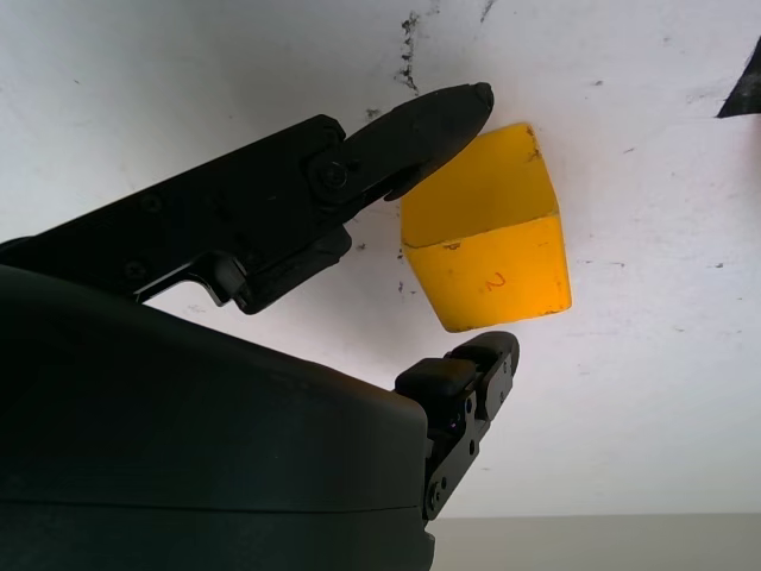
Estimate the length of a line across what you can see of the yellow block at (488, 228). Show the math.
Real size ≈ 4.5 cm
Edges: (403, 246), (558, 214)
Size in the image = sqrt((558 - 403)^2 + (246 - 214)^2) = 158 px
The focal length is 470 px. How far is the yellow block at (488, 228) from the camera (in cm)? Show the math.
Distance = focal length * real size / size in the image = 470 * 4.5 / 158 = 13.4 cm
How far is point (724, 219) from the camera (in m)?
0.20
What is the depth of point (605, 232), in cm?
20.3
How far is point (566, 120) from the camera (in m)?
0.16
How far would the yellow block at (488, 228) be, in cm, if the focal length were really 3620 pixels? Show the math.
Distance = focal length * real size / size in the image = 3620 * 4.5 / 158 = 103.1 cm
